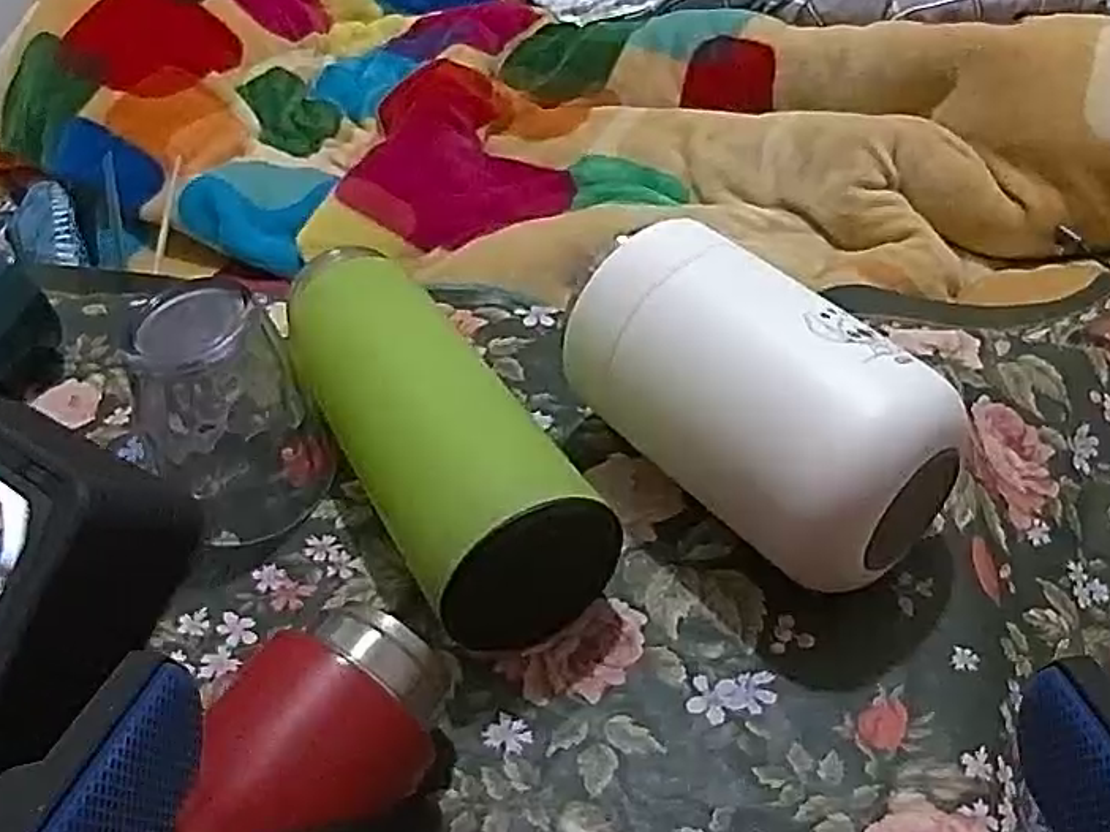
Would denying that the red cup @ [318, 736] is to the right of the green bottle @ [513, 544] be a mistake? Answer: no
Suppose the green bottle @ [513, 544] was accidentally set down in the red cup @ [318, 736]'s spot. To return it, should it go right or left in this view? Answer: right
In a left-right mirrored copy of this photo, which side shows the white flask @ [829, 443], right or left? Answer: left
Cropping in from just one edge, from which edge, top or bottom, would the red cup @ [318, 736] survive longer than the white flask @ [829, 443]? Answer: top
